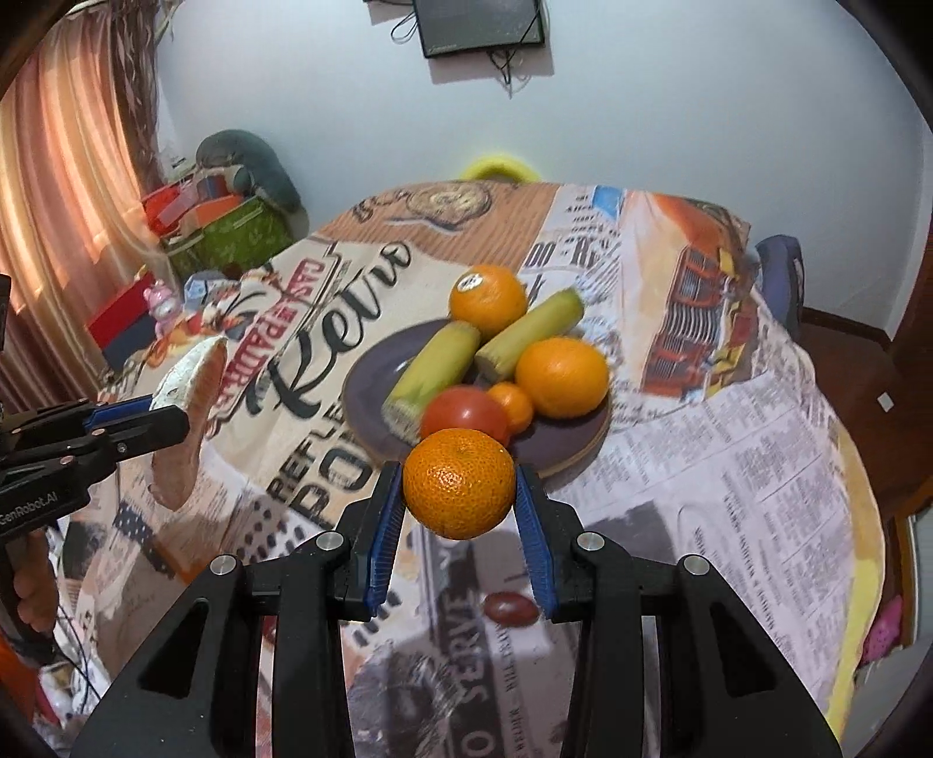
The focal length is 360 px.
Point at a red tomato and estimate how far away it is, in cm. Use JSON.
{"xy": [461, 406], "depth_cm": 19.1}
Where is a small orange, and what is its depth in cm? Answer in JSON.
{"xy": [458, 474], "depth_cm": 10.3}
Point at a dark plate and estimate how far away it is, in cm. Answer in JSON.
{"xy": [552, 446], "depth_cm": 21.7}
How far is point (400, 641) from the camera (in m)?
0.150
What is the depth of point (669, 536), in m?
0.169
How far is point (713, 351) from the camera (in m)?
0.259
